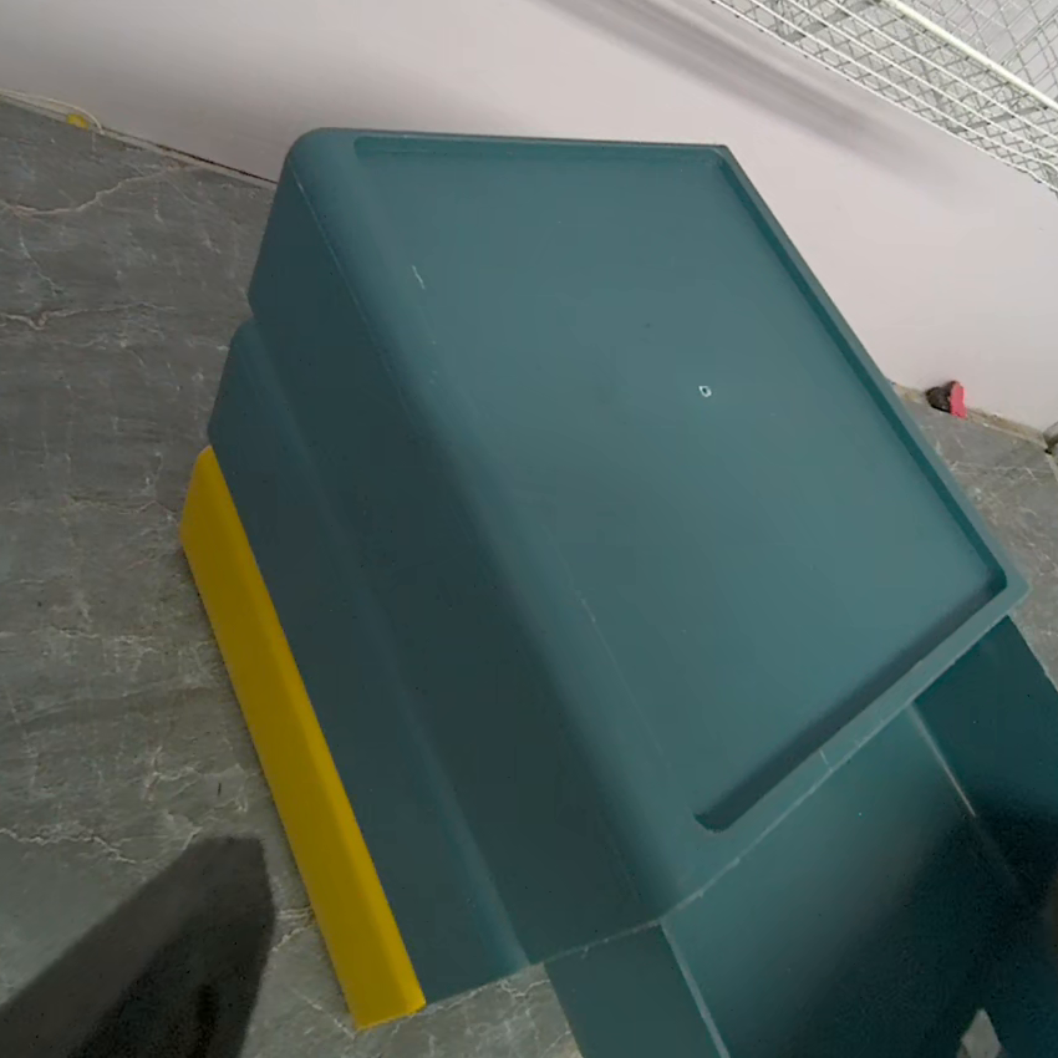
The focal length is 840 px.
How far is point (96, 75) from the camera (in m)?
0.463
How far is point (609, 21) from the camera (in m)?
0.501
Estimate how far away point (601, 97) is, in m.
0.537
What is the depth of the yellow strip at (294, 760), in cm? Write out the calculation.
True size ≈ 19.6 cm
Edges: (190, 484), (392, 1019)
Apparent size = √((392 − 190)² + (1019 − 484)²) = 572 px
Depth = focal length × true size ÷ apparent size = 840 × 19.6 ÷ 572 = 28.8 cm
